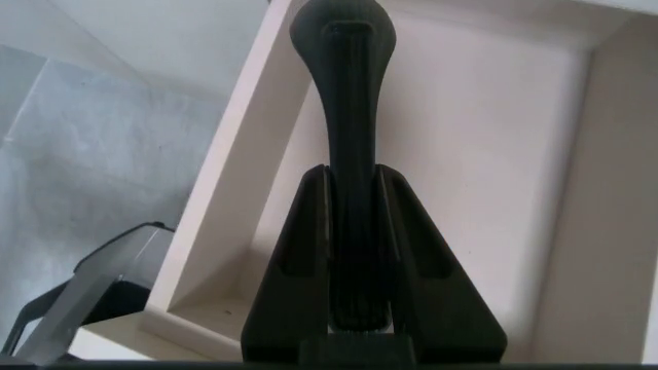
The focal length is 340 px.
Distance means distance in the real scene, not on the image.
Measured point to point, the spot at pixel x=223, y=336 and the spot at pixel x=112, y=192 are 75.2 centimetres apart.
The scene depth at the spot at pixel x=65, y=149 is 88.2 centimetres.
The spot at pixel x=296, y=84 and the spot at pixel x=65, y=149 are 82.0 centimetres apart.
Out of the spot at pixel x=128, y=216 and the spot at pixel x=296, y=84, closest to the camera is the spot at pixel x=296, y=84.
The segment joining the spot at pixel x=536, y=221 and the spot at pixel x=255, y=279 has a length of 31.5 centimetres.
The camera sees the spot at pixel x=112, y=192 at a depth of 84.3 centimetres.
